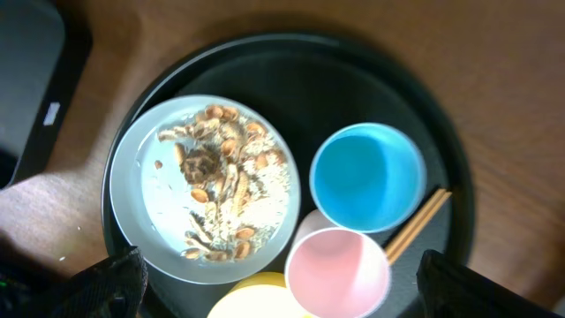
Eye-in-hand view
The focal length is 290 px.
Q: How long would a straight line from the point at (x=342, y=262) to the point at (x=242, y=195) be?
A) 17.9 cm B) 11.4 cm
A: B
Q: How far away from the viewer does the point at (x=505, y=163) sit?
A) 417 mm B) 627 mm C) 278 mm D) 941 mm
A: C
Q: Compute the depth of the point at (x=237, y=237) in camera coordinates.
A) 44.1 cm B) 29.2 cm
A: B
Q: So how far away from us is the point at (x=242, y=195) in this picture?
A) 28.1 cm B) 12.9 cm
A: A
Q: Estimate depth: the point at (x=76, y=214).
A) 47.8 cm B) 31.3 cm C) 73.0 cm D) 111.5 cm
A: B
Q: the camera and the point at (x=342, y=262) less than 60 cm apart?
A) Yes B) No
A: A
